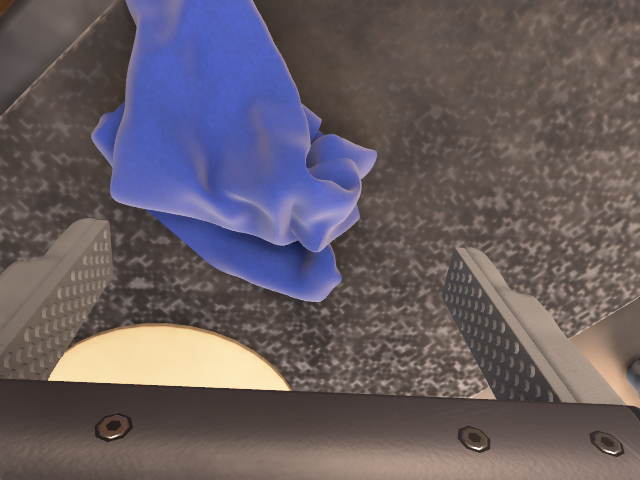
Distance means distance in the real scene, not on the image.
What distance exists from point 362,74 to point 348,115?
0.020 metres

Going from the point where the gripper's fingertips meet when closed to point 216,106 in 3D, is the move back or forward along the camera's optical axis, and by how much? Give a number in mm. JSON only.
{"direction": "forward", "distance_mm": 47}

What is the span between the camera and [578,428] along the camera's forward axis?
2.98 inches

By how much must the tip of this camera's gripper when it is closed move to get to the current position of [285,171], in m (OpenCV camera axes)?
(-0.002, -0.034, 0.032)

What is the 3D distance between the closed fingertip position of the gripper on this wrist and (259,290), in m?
0.115

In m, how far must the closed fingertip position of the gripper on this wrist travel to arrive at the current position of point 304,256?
0.092

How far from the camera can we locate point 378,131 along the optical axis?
239 millimetres

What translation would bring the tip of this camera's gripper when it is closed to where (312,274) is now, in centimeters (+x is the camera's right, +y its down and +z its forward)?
(0.8, 1.1, 8.4)

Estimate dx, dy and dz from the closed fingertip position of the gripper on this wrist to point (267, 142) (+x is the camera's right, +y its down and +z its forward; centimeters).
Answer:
(-1.0, -4.7, 3.7)

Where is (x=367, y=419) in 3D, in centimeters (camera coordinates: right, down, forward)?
(0.7, 2.6, 7.2)

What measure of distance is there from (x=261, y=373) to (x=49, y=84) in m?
0.188

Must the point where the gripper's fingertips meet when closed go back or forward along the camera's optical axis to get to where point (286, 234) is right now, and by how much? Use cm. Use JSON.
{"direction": "forward", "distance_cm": 6.7}

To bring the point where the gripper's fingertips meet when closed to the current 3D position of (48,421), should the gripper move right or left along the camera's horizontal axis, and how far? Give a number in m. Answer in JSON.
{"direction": "left", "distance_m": 0.025}

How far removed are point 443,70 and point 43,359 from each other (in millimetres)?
198

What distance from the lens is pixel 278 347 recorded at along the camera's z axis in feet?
0.957

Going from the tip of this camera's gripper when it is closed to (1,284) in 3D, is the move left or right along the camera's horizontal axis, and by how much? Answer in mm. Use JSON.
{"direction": "left", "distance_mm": 63}

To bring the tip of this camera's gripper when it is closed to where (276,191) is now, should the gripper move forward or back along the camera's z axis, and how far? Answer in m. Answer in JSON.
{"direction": "forward", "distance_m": 0.036}

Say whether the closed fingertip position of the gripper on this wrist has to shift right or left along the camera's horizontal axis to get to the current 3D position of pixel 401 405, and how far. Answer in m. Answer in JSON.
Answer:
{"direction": "right", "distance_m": 0.024}

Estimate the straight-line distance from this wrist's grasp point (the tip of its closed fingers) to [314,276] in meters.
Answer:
0.085

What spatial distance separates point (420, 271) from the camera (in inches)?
10.83
